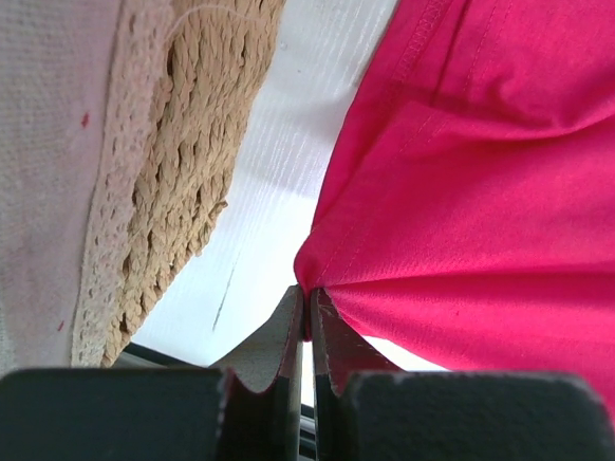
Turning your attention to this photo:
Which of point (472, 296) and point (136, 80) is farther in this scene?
point (472, 296)

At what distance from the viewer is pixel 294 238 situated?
0.840ft

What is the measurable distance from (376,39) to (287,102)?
5.4 centimetres

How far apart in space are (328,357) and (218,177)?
0.148m

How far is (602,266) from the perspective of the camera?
0.203 m

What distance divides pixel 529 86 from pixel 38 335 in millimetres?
218

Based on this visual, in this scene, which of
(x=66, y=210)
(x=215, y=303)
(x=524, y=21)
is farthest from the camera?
(x=215, y=303)

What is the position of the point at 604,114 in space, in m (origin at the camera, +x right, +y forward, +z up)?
(0.140, 0.190, 0.055)

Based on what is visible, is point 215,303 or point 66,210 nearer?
point 66,210

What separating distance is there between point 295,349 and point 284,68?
0.537 feet

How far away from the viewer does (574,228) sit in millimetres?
200

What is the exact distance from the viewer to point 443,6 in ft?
0.618

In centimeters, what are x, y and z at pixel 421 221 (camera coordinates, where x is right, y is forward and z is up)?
(5.5, 20.1, 0.5)

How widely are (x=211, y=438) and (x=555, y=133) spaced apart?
0.714ft

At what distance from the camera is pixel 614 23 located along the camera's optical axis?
179 millimetres

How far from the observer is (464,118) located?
0.200 m

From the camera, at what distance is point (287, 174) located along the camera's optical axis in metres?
0.237

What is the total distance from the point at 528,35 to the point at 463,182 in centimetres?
7.2

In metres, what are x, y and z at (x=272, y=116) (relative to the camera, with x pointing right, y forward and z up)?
(-0.020, 0.222, 0.062)

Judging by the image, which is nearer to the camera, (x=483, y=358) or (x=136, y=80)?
(x=136, y=80)

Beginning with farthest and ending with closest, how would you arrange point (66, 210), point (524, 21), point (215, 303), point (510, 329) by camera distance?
point (215, 303) > point (510, 329) > point (524, 21) > point (66, 210)

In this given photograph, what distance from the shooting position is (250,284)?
277 millimetres

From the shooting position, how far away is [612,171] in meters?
0.195
